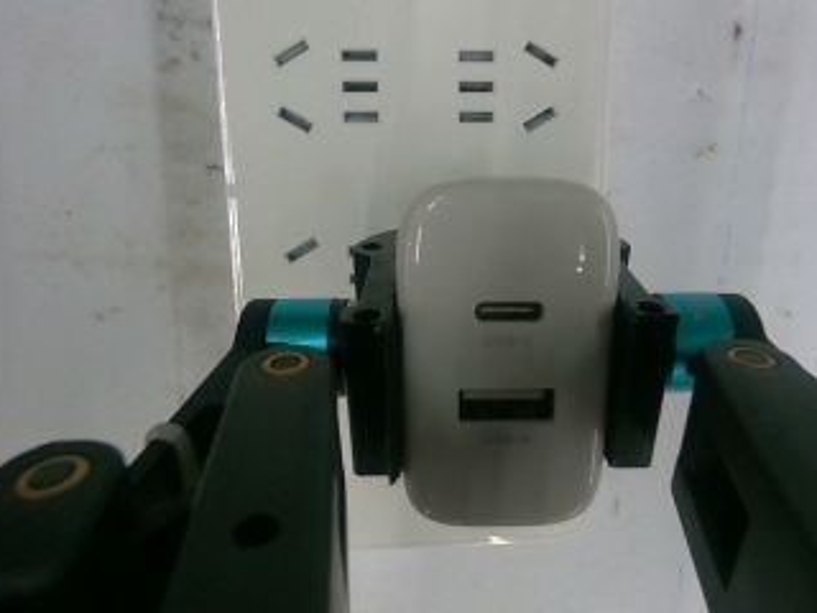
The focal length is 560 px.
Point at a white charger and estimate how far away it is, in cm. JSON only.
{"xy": [506, 256], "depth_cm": 7.2}
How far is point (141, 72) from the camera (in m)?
0.14
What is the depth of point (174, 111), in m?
0.15
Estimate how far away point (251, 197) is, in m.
0.12
